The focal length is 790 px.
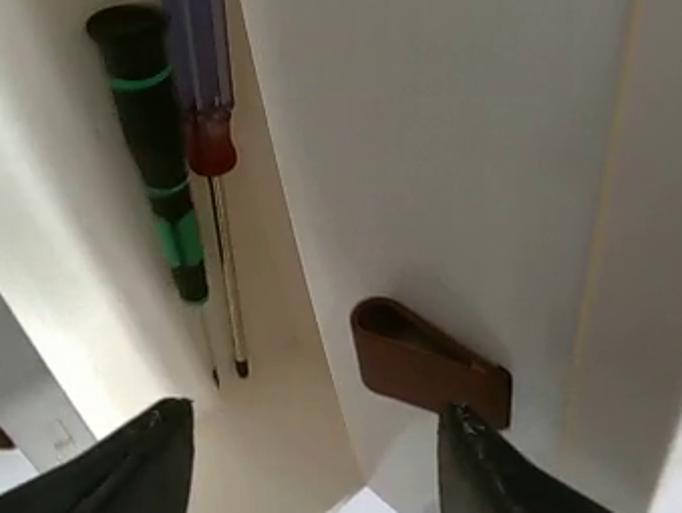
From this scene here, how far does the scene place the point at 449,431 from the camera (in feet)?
0.415

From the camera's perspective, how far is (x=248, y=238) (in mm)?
263

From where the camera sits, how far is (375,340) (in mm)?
162

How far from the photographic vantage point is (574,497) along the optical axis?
9.4cm

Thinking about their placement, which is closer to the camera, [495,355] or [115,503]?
[115,503]

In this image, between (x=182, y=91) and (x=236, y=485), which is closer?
(x=182, y=91)

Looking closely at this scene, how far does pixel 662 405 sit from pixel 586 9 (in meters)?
0.064

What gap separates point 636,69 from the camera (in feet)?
0.297

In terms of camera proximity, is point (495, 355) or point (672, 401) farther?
point (495, 355)

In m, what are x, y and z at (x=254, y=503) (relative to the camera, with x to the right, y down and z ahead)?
(-0.030, 0.087, 0.270)

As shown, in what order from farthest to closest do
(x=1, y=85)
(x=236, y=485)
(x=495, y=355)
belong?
(x=236, y=485), (x=1, y=85), (x=495, y=355)

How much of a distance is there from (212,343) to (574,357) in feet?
0.592

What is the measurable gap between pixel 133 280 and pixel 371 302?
11.1 cm

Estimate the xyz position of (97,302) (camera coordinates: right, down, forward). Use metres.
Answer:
(-0.076, 0.015, 0.247)

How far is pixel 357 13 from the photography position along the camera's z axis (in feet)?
0.413

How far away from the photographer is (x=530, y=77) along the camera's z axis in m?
0.104

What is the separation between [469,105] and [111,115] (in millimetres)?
133

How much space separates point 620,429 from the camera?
133mm

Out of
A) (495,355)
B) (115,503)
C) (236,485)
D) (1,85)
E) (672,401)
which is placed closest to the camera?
(115,503)

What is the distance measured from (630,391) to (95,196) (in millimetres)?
161

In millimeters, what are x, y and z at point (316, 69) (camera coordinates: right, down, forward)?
(-4, -33, 144)

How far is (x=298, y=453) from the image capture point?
28.1 centimetres

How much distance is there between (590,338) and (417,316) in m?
0.045
